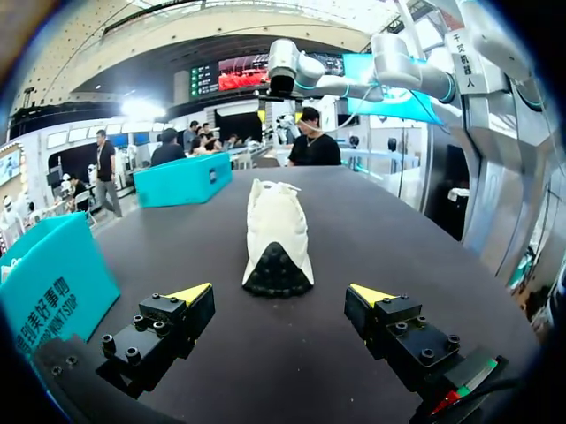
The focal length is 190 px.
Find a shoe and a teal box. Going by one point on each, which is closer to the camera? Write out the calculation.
Shoe: at (278, 269), depth ≈ 19.4 cm
Teal box: at (183, 181), depth ≈ 54.1 cm
Compare the depths: 19.4 < 54.1
Closer: shoe
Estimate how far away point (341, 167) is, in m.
1.11
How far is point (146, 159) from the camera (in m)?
4.59
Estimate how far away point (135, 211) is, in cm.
54.8
